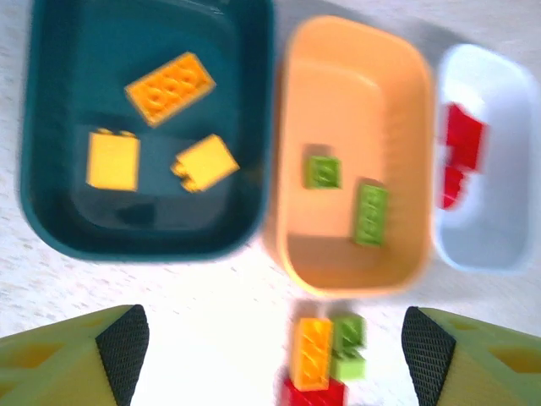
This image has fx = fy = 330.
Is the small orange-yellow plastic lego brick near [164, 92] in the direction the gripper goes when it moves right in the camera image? No.
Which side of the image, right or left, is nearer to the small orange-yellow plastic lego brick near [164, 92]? Left.
